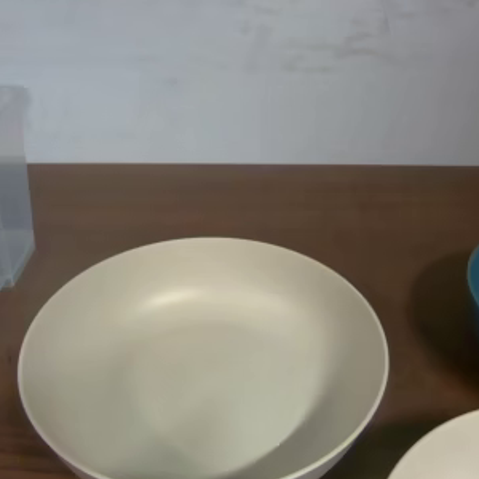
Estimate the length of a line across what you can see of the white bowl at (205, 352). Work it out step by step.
Actual size ≈ 19.6 cm
Edges: (18, 373), (387, 373)
Apparent size = 387 - 18 = 369 px
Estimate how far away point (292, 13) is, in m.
0.55
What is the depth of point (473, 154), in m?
0.61
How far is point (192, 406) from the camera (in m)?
0.31
